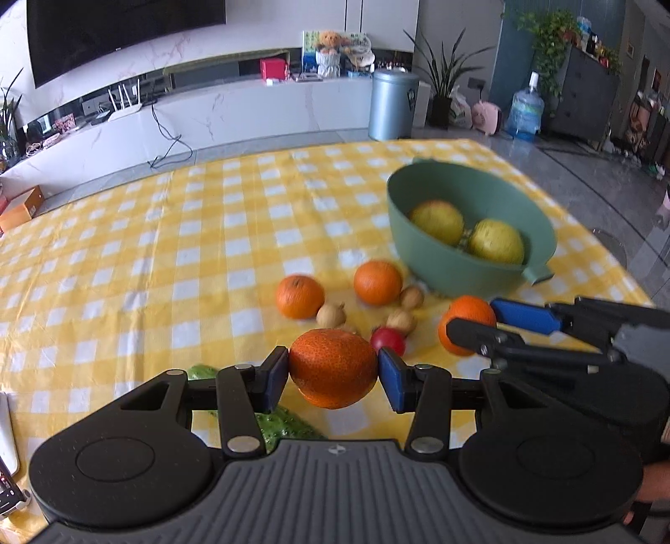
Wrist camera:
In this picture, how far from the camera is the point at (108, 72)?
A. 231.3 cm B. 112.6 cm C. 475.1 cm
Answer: B. 112.6 cm
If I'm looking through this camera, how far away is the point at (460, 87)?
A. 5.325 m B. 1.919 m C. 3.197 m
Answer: B. 1.919 m
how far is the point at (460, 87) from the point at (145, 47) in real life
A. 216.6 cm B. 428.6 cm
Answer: A. 216.6 cm
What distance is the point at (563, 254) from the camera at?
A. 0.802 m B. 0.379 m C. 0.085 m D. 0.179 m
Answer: B. 0.379 m
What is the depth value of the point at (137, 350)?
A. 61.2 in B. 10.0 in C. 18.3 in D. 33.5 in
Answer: B. 10.0 in
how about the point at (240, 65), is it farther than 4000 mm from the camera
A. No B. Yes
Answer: A. No
